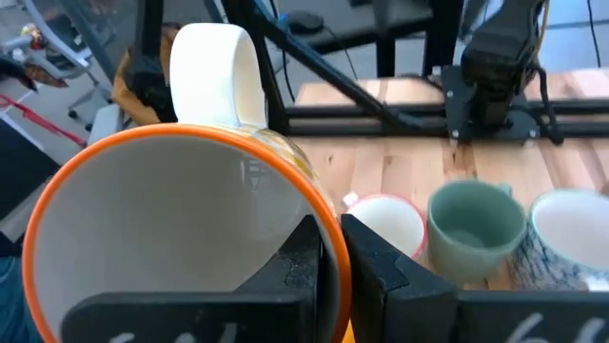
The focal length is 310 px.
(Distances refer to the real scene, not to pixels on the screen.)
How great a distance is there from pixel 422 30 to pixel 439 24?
0.04m

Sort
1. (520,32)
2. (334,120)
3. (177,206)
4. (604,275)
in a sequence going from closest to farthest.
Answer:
(177,206) → (604,275) → (520,32) → (334,120)

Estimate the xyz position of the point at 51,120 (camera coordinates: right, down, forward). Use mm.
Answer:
(-1852, -396, 2272)

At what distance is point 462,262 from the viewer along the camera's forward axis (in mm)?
305

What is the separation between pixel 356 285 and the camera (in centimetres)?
8.2

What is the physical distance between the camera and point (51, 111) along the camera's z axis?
2.33m

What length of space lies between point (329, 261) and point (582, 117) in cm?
60.2

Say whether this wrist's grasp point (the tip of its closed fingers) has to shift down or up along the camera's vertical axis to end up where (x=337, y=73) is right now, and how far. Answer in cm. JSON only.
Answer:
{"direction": "up", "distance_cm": 17.8}

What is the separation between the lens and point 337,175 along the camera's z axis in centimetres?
51.2

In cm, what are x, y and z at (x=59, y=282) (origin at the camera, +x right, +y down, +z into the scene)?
(-7.5, 3.4, 9.5)

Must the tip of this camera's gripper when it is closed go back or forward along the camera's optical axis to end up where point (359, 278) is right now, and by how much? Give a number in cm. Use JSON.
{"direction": "back", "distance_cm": 2.9}

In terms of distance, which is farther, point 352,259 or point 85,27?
point 85,27

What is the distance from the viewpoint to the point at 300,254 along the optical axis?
0.07m

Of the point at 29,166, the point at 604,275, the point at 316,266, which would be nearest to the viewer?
the point at 316,266

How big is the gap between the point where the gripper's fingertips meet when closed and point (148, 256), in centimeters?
7.3

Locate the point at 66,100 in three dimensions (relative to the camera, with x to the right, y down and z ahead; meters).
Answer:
(-1.832, -0.571, 2.383)

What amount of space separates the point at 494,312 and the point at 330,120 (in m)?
0.57

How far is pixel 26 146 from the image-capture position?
1.88m

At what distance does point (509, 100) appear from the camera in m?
0.46

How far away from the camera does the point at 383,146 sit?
1.759ft

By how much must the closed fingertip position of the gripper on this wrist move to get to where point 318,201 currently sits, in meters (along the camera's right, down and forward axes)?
(-0.006, -0.011, -0.030)

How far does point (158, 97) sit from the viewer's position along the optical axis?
0.60 m

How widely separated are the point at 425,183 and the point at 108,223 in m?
0.44

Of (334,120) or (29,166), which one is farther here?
(29,166)

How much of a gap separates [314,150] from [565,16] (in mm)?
2656

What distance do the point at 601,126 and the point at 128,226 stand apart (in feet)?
2.03

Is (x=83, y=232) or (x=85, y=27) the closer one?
(x=83, y=232)
